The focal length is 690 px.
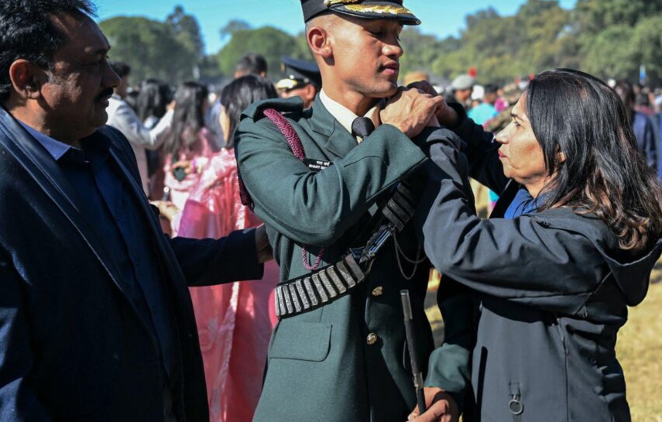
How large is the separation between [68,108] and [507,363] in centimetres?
147

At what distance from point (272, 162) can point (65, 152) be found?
0.58 meters

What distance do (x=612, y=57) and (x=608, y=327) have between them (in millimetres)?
68892

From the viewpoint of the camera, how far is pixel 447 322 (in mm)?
2269

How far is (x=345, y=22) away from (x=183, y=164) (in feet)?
13.2

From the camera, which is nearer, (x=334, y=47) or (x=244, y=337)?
(x=334, y=47)

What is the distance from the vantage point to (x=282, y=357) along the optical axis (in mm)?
2145

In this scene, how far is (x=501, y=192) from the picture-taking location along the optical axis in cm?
251

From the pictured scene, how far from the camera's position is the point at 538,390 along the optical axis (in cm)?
199

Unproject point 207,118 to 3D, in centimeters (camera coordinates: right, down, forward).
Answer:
(-138, -104, 769)

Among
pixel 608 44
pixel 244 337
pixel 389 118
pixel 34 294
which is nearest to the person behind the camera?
pixel 34 294

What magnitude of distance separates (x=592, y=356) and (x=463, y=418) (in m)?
0.47

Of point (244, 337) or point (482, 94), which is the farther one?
point (482, 94)

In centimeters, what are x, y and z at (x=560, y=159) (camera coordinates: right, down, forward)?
(70, -16, 210)

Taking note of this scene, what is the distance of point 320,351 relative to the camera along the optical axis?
2.05 m

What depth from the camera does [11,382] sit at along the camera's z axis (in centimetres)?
164

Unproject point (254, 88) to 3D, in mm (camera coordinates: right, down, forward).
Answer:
(-481, -767, 4323)

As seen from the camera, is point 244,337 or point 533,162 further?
point 244,337

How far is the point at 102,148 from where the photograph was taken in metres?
2.16

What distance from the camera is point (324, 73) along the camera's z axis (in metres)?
2.32

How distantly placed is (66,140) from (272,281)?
1946 mm

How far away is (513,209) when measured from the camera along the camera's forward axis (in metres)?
2.26

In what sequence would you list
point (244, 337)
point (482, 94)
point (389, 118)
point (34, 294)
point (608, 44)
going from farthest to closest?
point (608, 44)
point (482, 94)
point (244, 337)
point (389, 118)
point (34, 294)
